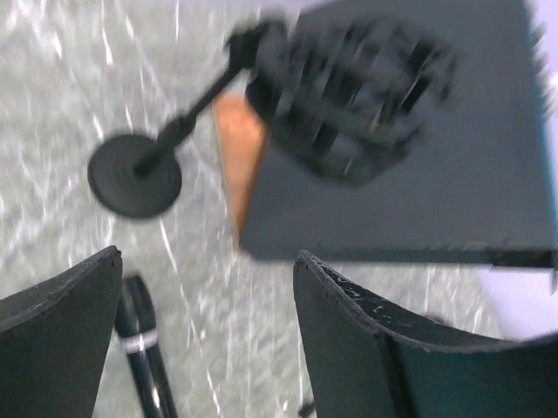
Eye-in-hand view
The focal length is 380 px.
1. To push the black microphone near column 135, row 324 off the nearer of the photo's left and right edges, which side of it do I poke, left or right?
right
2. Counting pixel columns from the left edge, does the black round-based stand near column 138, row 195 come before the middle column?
yes
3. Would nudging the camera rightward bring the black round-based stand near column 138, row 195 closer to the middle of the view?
no
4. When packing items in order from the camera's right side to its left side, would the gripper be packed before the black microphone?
yes
